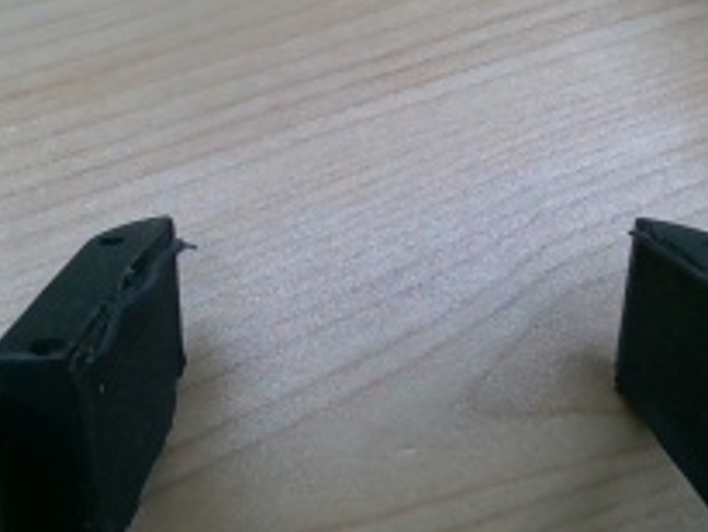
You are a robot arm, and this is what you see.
Input: So which is further, the point at (523, 488) or the point at (288, 171)?
Output: The point at (288, 171) sits farther back.
Input: What is the distance between the point at (250, 412) and the point at (326, 160), measured point to point?
Output: 4.3 cm
Input: Who is nearer to the camera, the point at (644, 70) or the point at (250, 412)?
Output: The point at (250, 412), it seems.
Input: The point at (523, 488) to the point at (644, 70), how far?
Output: Close to 7.9 cm.
